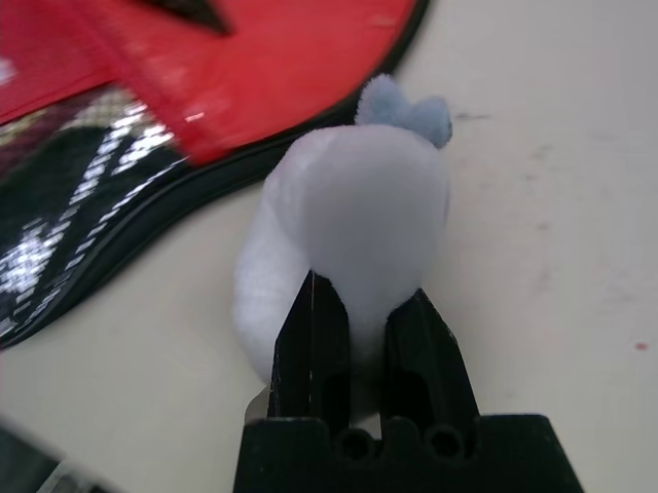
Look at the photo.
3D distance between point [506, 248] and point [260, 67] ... 5.3 inches
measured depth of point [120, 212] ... 5.7 inches
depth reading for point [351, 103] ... 6.6 inches
